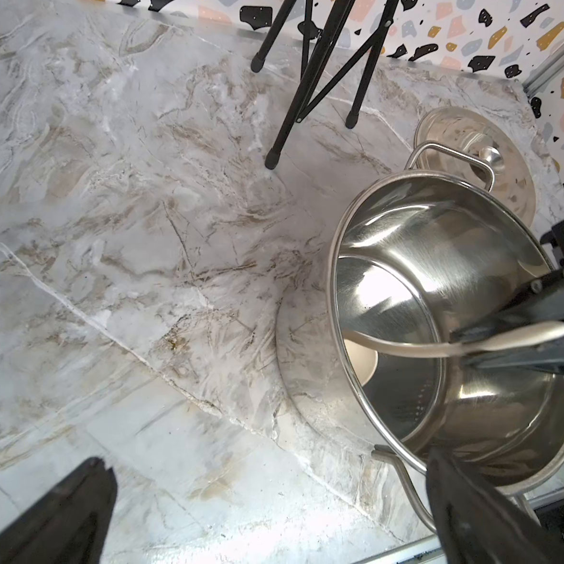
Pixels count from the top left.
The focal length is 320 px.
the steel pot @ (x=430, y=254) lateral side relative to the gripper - Right
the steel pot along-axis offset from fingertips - 332 millimetres
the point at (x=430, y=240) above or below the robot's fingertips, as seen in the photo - Above
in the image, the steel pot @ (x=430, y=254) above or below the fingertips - Above
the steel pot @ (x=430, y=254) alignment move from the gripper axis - Right 210 millimetres / down 64 millimetres
